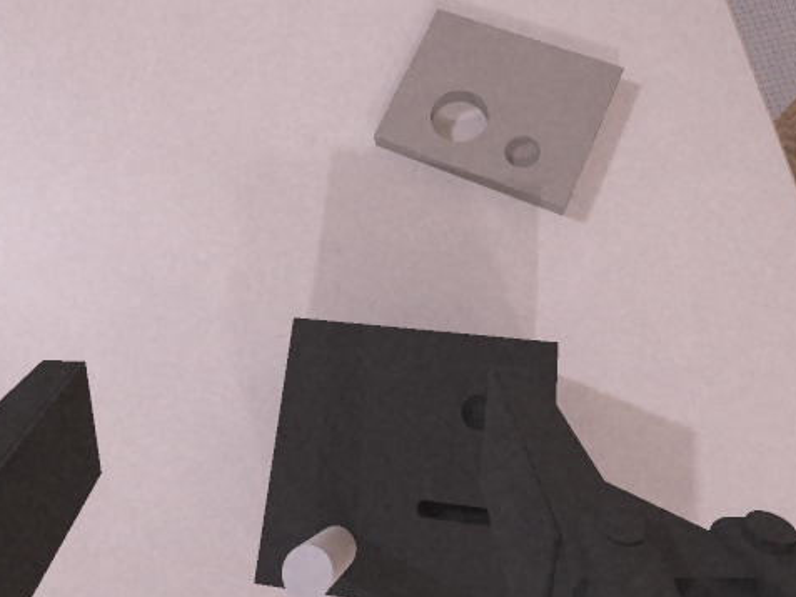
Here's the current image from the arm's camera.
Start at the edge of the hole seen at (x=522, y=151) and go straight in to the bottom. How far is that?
Approximately 0.003 m

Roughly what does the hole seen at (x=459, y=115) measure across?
Approximately 0.022 m

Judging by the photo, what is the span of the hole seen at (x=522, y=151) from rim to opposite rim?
Approximately 0.013 m

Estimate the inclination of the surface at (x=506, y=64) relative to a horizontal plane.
Approximately 0°

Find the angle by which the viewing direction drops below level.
Approximately 77°

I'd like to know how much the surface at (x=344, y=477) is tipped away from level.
Approximately 0°

